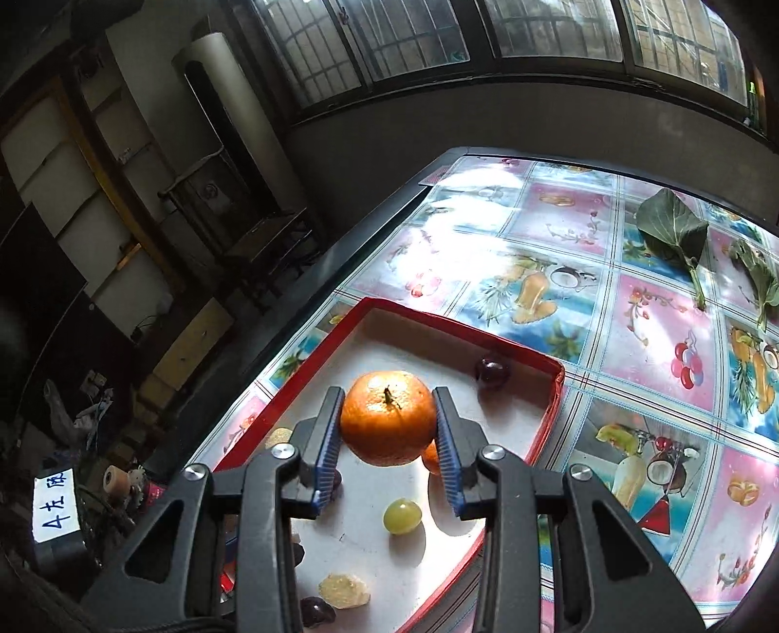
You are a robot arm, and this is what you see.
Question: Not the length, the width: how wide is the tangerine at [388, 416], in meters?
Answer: It measures about 0.034m.

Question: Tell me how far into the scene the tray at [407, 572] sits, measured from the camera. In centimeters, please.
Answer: 14.7cm or so.

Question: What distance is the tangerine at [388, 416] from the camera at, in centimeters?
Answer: Roughly 9.8cm.

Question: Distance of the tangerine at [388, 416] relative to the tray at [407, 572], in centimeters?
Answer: It's about 14.4cm.

